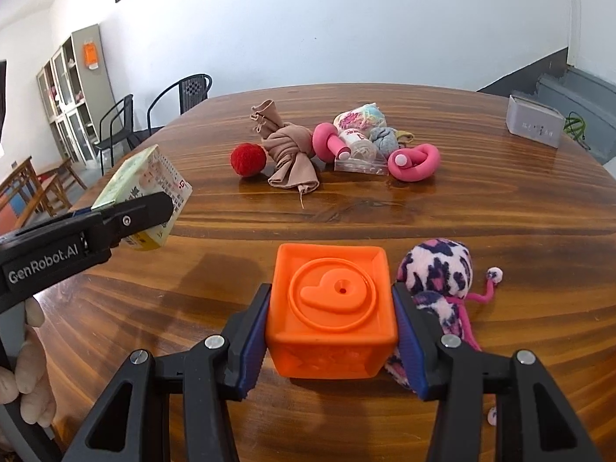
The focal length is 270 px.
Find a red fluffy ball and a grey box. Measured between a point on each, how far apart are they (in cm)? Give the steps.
Red fluffy ball: pixel (248, 158), depth ≈ 28.0 cm
Grey box: pixel (535, 126), depth ≈ 34.4 cm
Difference across the image ≈ 45.7 cm
Depth difference = 34.4 - 28.0 = 6.4 cm
Total distance = √(difference across the image² + depth difference²) = √(45.7² + 6.4²) = 46.1 cm
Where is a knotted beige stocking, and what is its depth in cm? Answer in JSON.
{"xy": [288, 154], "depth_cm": 28.2}
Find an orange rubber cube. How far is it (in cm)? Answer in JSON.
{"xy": [332, 307], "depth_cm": 10.0}
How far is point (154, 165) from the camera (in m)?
0.14
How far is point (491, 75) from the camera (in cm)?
140.6
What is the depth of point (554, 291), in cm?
14.8
